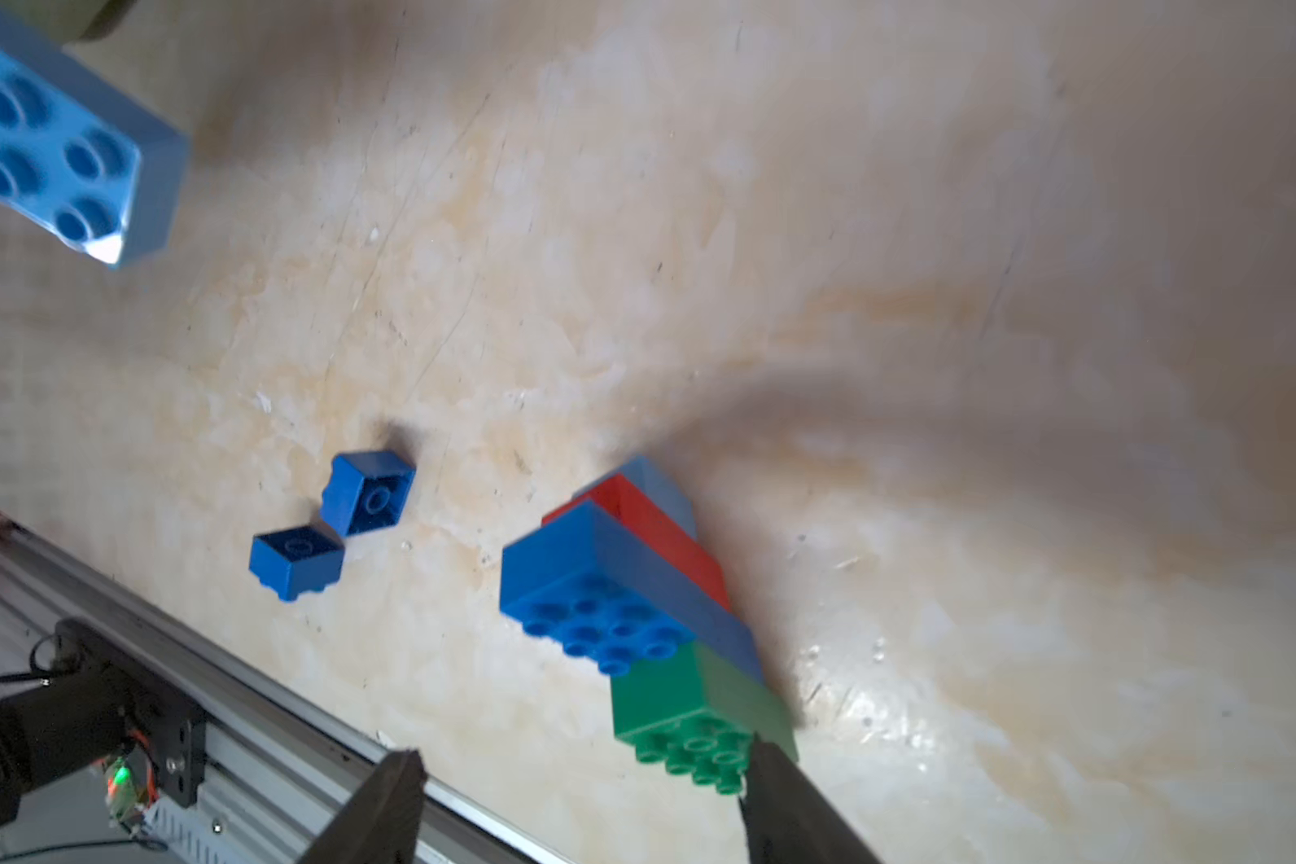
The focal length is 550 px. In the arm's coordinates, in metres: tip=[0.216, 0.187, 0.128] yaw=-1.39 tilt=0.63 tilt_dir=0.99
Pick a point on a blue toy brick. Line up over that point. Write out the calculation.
Blue toy brick: at (589, 588)
Where the gripper would land: (689, 664)
Error right in the image ≈ -0.018 m
Error up in the image ≈ 0.023 m
Image right, in the arm's axes = (cos(yaw), sin(yaw)) = (cos(-1.39), sin(-1.39)) = (0.180, -0.984)
Image up, in the arm's axes = (-sin(yaw), cos(yaw)) = (0.984, 0.180)
Move = error right · image right + error up · image up = -0.018 · (0.180, -0.984) + 0.023 · (0.984, 0.180) = (0.019, 0.022) m
Target = tip + move = (0.216, 0.187) + (0.019, 0.022) = (0.235, 0.209) m
Distance to move = √(0.019² + 0.022²) = 0.029 m
Lined up to begin with (within 0.02 m)? 0.029 ≥ 0.02, so no
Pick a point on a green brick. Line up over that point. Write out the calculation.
Green brick: at (693, 707)
Where the gripper would land: (689, 664)
Error right in the image ≈ 0.002 m
Error up in the image ≈ -0.009 m
Image right, in the arm's axes = (cos(yaw), sin(yaw)) = (cos(-1.39), sin(-1.39)) = (0.180, -0.984)
Image up, in the arm's axes = (-sin(yaw), cos(yaw)) = (0.984, 0.180)
Move = error right · image right + error up · image up = 0.002 · (0.180, -0.984) + (-0.009) · (0.984, 0.180) = (-0.008, -0.004) m
Target = tip + move = (0.216, 0.187) + (-0.008, -0.004) = (0.208, 0.183) m
Distance to move = √((-0.008)² + (-0.004)²) = 0.009 m
Lined up to begin with (within 0.02 m)? 0.009 < 0.02, so yes
